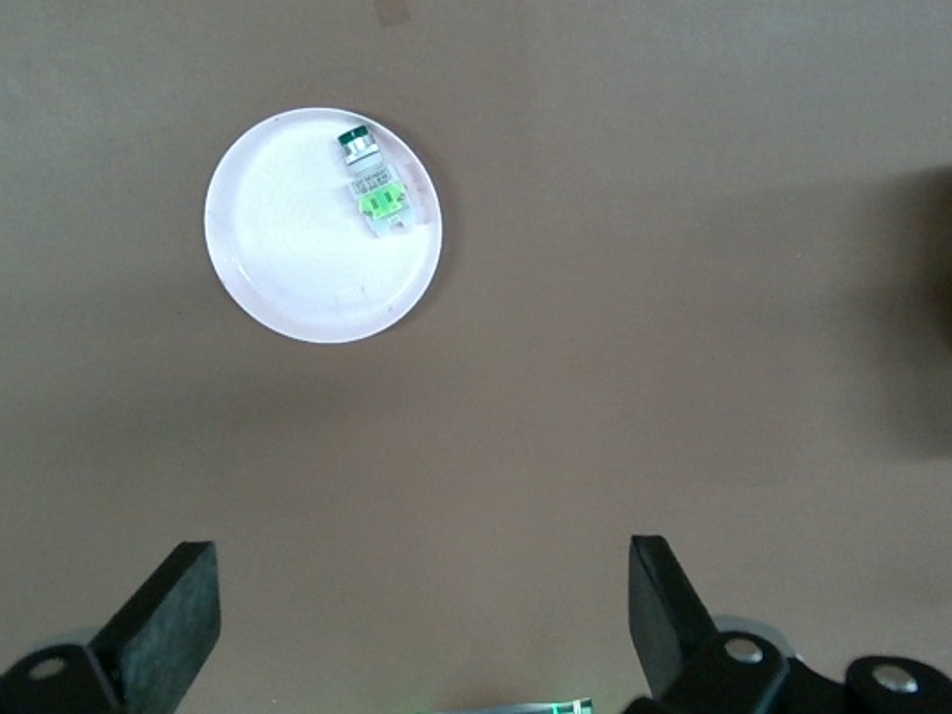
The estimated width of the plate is 19cm.
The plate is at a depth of 56cm.
